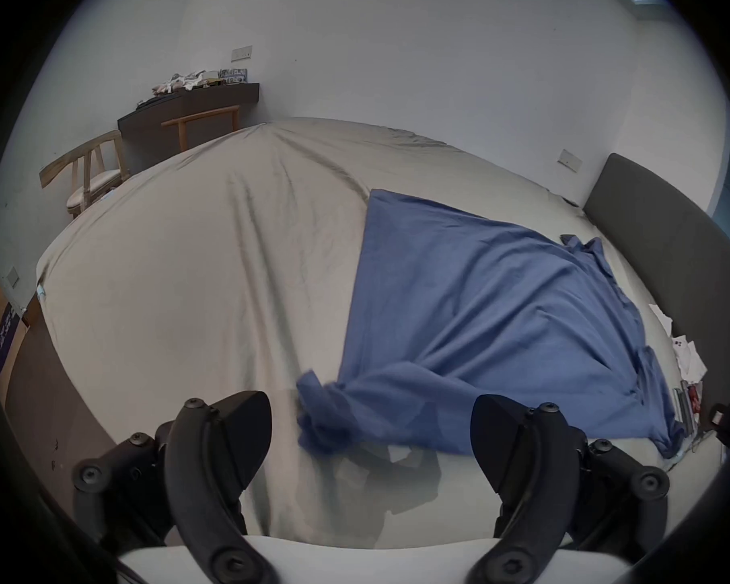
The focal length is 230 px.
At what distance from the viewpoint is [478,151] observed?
3.431 ft

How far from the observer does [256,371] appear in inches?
6.05

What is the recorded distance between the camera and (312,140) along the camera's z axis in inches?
24.93

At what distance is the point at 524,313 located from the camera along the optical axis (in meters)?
0.23

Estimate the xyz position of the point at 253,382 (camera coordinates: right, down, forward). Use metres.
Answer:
(-0.082, 0.067, 0.148)

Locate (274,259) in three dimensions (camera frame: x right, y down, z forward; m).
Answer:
(-0.098, -0.035, 0.235)

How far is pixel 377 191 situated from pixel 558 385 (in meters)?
0.39

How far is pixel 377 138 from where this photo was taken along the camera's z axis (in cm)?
79.8

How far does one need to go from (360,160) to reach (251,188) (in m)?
0.30

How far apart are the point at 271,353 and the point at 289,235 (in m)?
0.16

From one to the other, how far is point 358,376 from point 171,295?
202 mm

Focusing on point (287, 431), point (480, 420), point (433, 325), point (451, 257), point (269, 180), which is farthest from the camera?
point (269, 180)

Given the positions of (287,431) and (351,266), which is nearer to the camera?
(287,431)

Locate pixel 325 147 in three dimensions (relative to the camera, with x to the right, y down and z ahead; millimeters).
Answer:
(-119, -422, 580)

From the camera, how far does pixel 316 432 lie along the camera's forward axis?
129 mm

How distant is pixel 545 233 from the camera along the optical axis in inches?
17.99

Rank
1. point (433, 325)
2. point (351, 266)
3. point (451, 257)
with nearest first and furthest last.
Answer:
point (433, 325) → point (351, 266) → point (451, 257)

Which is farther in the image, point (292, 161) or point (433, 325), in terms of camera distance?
point (292, 161)

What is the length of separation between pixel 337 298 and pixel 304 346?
5.7cm

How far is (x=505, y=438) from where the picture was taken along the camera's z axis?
0.206 feet

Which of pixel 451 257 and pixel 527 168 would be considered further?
pixel 527 168

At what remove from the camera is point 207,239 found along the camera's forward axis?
241mm

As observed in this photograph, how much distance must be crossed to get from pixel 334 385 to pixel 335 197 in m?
0.30
